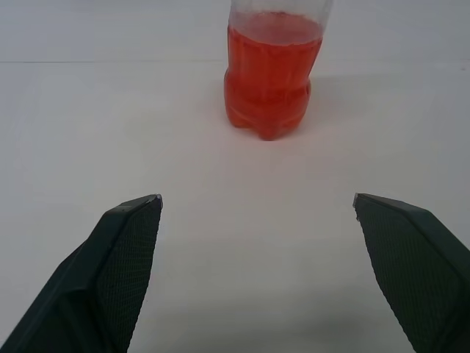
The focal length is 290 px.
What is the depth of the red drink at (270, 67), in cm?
19.5
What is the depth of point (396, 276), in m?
0.077
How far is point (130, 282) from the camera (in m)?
0.073
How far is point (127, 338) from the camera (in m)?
0.071
